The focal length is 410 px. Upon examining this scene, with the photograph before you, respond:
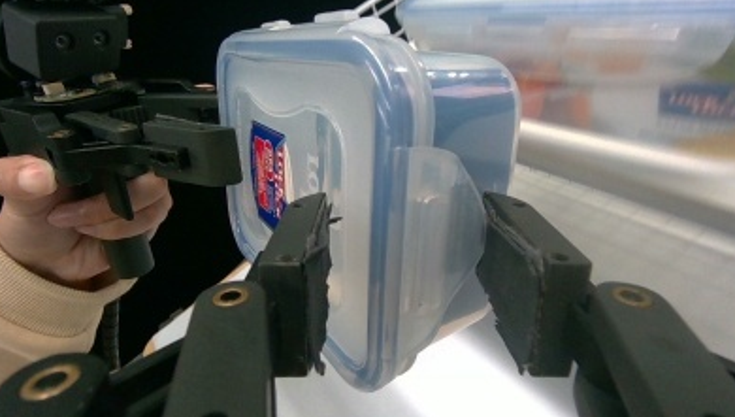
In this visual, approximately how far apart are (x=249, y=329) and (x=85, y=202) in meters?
0.211

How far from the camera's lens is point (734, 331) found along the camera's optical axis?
280mm

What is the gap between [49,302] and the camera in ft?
0.874

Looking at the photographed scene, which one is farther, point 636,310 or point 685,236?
point 685,236

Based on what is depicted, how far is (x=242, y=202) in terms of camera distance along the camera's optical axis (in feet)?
0.697

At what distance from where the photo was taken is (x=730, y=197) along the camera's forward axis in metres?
0.147

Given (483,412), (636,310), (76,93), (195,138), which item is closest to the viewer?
(636,310)

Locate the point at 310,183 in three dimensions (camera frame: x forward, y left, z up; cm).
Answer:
(13.7, 1.9, 0.8)

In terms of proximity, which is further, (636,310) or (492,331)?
(492,331)

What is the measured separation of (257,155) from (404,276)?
0.112 m

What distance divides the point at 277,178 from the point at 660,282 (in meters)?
0.319

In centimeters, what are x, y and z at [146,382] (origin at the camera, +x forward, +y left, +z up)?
(6.3, 3.4, -2.7)

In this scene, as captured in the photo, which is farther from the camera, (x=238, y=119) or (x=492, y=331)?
(x=492, y=331)

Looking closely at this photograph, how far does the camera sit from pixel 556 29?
0.526ft

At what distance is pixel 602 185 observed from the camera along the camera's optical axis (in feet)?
0.602

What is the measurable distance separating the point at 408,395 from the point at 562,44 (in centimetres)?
30.2

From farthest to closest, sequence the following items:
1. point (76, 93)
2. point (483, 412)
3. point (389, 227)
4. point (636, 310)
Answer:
point (483, 412), point (76, 93), point (389, 227), point (636, 310)

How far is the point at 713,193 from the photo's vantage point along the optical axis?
0.150m

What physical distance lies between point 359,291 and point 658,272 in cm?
33.1

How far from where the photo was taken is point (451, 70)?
98 mm

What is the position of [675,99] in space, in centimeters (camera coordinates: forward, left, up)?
(14.6, -11.2, 4.0)

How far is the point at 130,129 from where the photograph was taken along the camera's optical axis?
169 millimetres

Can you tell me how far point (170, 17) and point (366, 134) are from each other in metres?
1.055
